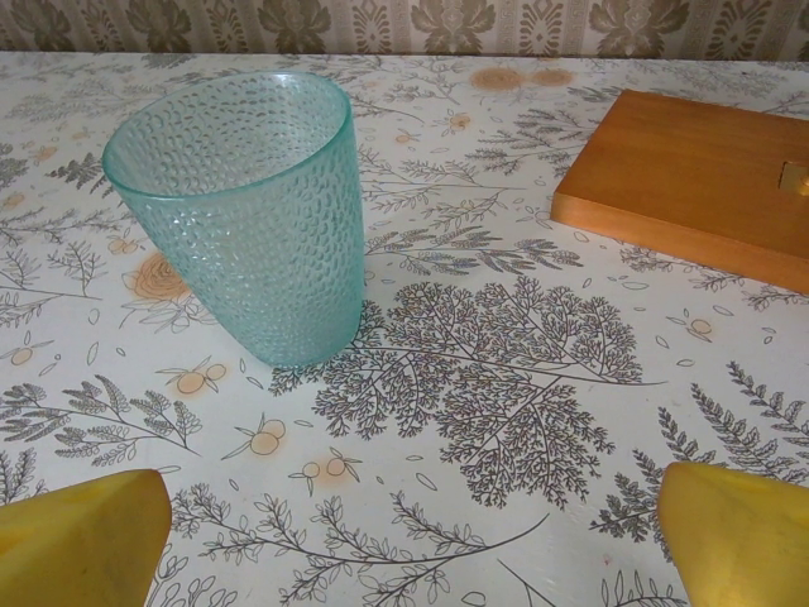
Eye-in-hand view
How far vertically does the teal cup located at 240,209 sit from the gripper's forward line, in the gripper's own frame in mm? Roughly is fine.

Up 39 mm.

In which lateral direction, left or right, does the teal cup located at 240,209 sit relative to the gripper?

Left.

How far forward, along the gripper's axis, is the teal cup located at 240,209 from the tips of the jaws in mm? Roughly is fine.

About 61 mm.

